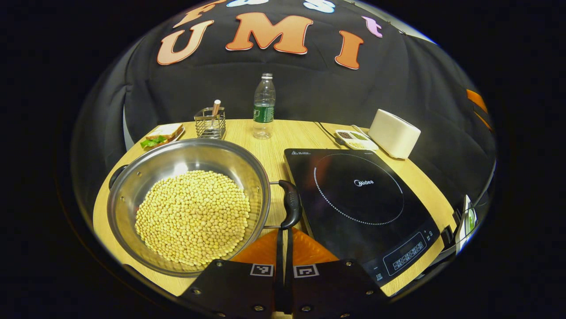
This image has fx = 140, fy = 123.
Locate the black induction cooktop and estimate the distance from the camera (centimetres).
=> (x=357, y=195), 20 cm
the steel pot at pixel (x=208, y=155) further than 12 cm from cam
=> yes
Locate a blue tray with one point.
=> not in frame
